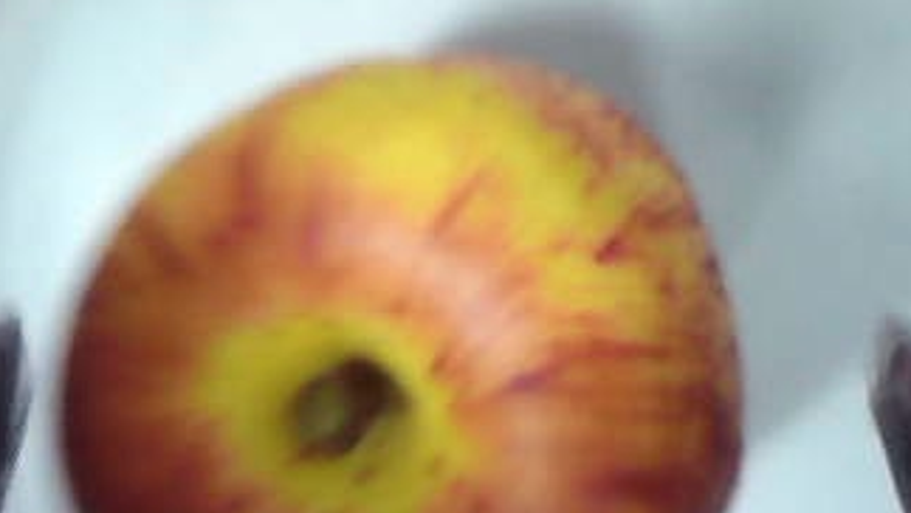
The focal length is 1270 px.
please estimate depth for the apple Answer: 0.109 m
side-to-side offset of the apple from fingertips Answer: 0.004 m to the left
